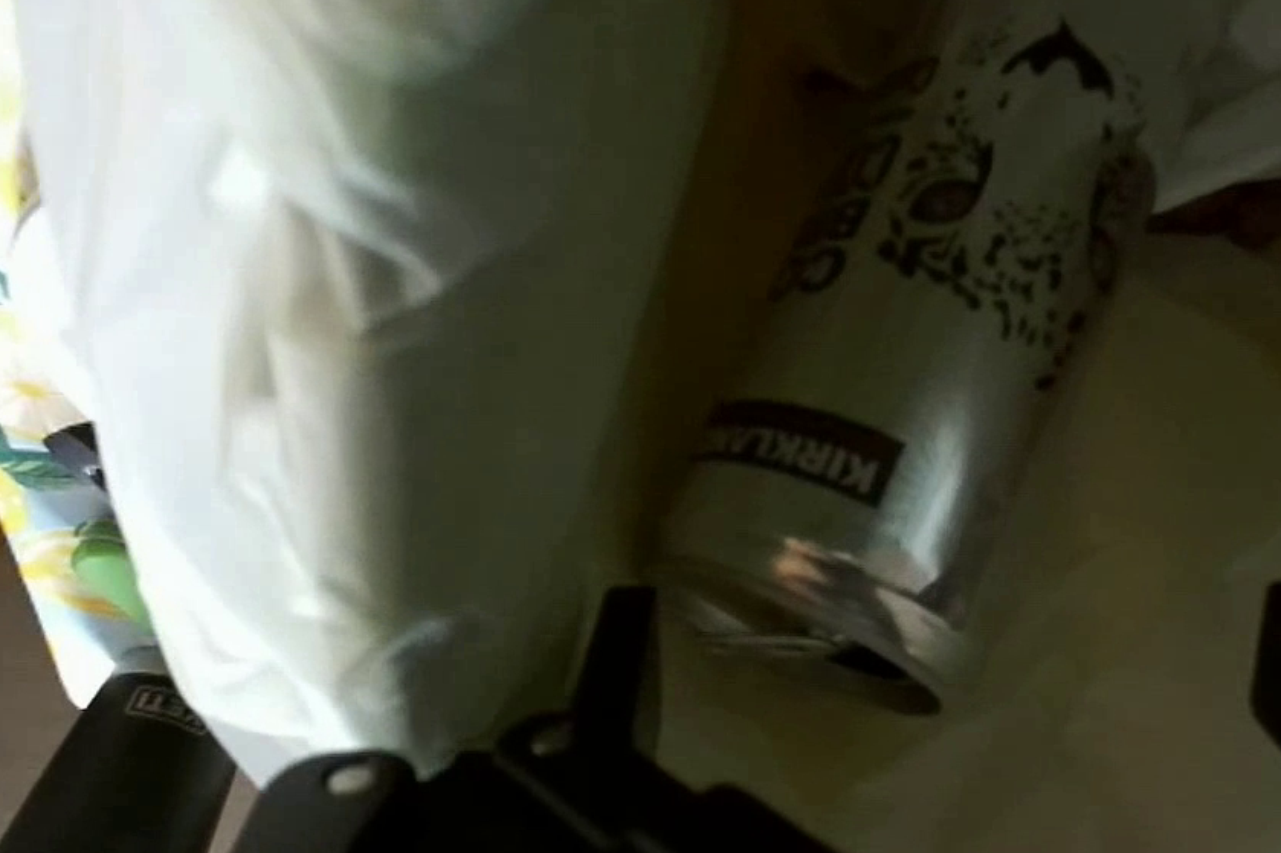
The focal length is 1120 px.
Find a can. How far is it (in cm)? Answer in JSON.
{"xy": [988, 196], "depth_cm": 17.6}
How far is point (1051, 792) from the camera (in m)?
0.182
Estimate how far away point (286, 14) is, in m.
0.073
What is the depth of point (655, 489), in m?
0.174
